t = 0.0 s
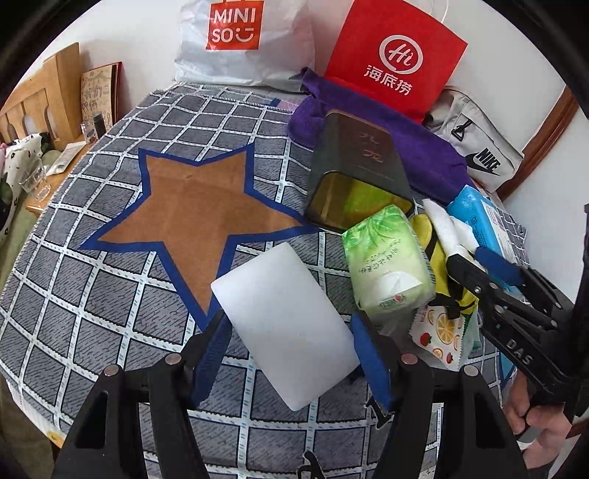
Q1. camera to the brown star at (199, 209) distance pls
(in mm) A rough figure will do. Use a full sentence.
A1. The brown star at (199, 209) has a depth from the camera of 171 millimetres.

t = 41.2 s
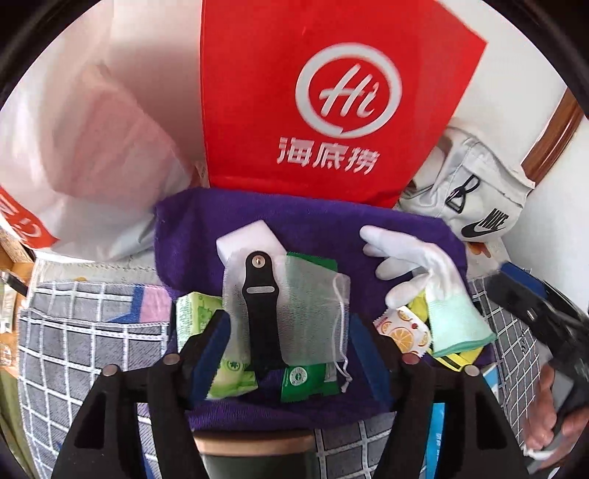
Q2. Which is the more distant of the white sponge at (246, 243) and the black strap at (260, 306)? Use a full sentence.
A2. Of the white sponge at (246, 243) and the black strap at (260, 306), the one sitting further away is the white sponge.

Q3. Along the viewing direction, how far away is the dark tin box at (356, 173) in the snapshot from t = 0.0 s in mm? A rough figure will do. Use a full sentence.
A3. The photo places the dark tin box at (356, 173) in the snapshot from t = 0.0 s at a depth of 148 millimetres.

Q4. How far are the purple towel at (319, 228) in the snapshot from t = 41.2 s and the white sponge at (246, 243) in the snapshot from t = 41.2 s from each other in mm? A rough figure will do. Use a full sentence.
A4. The estimated distance from the white sponge at (246, 243) in the snapshot from t = 41.2 s to the purple towel at (319, 228) in the snapshot from t = 41.2 s is 87 millimetres.

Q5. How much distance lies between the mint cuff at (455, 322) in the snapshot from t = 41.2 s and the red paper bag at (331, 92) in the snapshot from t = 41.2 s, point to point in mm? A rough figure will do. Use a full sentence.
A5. The direct distance between the mint cuff at (455, 322) in the snapshot from t = 41.2 s and the red paper bag at (331, 92) in the snapshot from t = 41.2 s works out to 228 millimetres.

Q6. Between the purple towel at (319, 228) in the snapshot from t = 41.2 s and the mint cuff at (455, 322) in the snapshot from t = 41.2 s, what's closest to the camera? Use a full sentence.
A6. Checking the purple towel at (319, 228) in the snapshot from t = 41.2 s against the mint cuff at (455, 322) in the snapshot from t = 41.2 s, the one with less depth is the mint cuff.

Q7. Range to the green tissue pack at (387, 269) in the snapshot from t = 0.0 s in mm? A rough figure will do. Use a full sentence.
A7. The distance between the lens and the green tissue pack at (387, 269) in the snapshot from t = 0.0 s is 141 millimetres.

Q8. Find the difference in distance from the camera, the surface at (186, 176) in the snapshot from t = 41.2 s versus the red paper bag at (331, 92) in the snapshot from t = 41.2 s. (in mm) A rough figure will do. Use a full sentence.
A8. The surface at (186, 176) in the snapshot from t = 41.2 s sits deeper in the scene than the red paper bag at (331, 92) in the snapshot from t = 41.2 s, by 70 millimetres.

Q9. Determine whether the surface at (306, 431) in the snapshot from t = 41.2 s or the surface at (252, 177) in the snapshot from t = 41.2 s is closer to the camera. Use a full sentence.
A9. Looking at the surface at (306, 431) in the snapshot from t = 41.2 s and the surface at (252, 177) in the snapshot from t = 41.2 s, what sits nearer the lens is the surface at (306, 431) in the snapshot from t = 41.2 s.

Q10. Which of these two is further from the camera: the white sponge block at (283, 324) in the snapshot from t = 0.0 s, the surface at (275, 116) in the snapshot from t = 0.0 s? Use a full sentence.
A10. Of the white sponge block at (283, 324) in the snapshot from t = 0.0 s and the surface at (275, 116) in the snapshot from t = 0.0 s, the one sitting further away is the surface at (275, 116) in the snapshot from t = 0.0 s.

